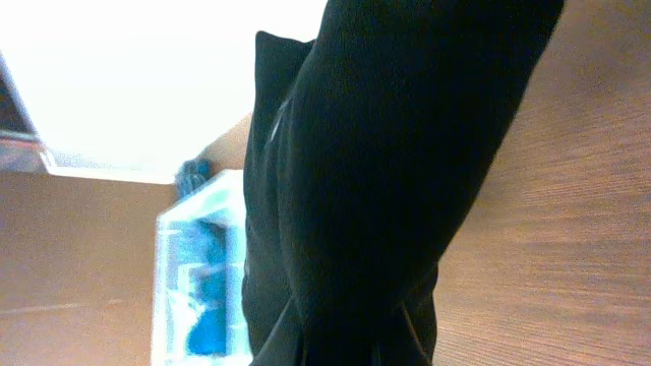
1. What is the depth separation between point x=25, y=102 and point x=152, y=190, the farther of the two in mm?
509
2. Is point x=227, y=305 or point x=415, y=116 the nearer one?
point x=415, y=116
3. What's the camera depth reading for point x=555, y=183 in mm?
218
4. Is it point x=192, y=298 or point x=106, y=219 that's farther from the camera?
point x=106, y=219
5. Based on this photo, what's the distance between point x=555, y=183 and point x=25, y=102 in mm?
832
